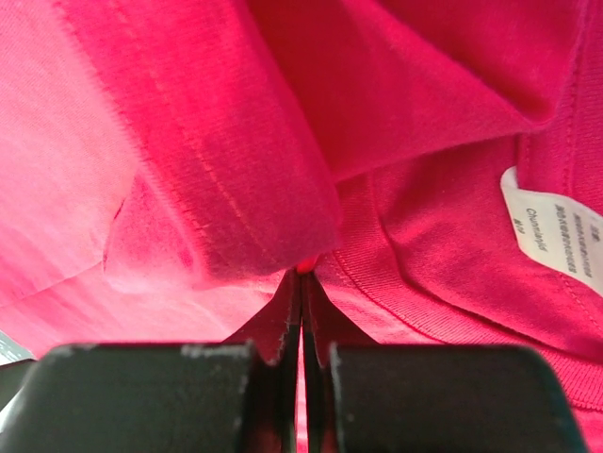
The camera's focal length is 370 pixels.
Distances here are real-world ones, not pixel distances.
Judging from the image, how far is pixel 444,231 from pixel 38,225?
About 23.1 cm.
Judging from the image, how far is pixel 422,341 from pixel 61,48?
About 16.5 cm.
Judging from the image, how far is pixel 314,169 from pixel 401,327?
About 8.8 cm.
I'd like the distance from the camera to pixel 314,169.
That's 7.8 cm.
